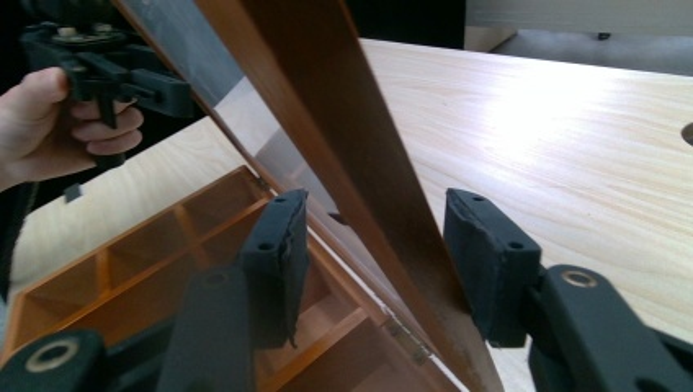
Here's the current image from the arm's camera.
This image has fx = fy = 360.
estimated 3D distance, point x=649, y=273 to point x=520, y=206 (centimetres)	9
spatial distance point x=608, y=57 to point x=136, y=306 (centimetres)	197
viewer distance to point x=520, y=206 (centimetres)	27
